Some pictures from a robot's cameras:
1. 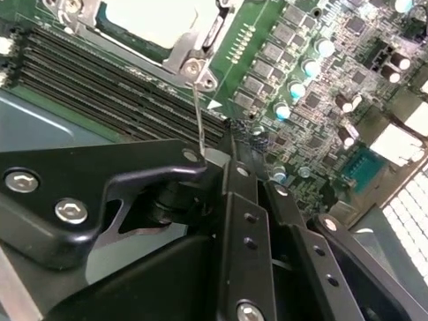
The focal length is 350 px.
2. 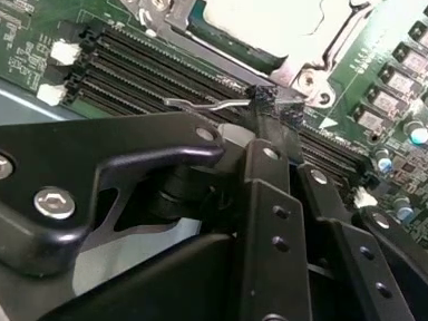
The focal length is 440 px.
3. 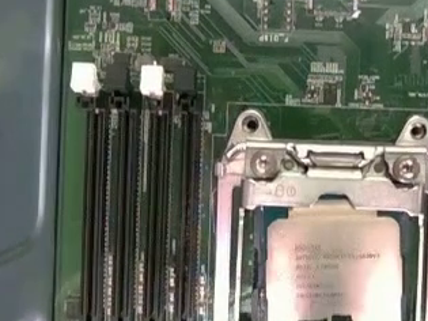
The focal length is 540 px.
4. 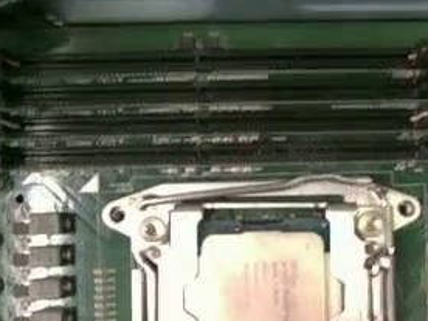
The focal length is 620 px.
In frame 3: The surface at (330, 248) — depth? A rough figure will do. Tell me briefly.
The depth is 0.17 meters.
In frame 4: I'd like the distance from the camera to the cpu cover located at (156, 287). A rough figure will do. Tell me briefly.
0.20 meters, roughly.
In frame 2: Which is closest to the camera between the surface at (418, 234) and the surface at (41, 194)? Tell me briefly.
The nearer one is the surface at (41, 194).
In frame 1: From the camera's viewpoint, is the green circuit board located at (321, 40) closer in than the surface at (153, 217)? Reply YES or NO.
NO
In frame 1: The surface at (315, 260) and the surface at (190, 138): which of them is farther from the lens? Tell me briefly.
The more distant is the surface at (190, 138).
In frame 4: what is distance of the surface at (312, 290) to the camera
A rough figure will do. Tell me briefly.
The surface at (312, 290) sits about 0.19 meters away.
